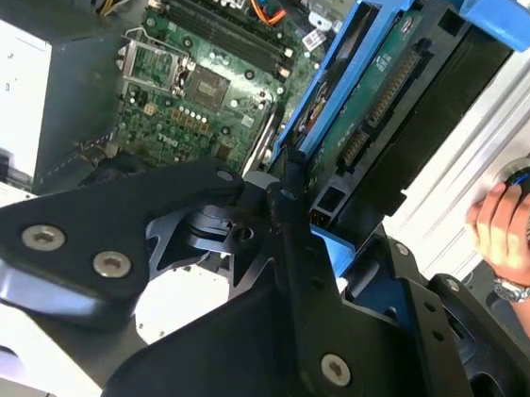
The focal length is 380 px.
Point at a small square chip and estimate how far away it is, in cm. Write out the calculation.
Location: (206, 86)
Edge pixels: (187, 79), (223, 96)
Span in the image = √((223 - 187)² + (96 - 79)²) = 40 px
Real span ≈ 4.5 cm
Distance from the camera = focal length × real span / span in the image = 380 × 4.5 / 40 = 42.8 cm
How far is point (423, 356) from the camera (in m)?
0.080
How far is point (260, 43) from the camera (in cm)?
39.3
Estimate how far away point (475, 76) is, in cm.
10.5
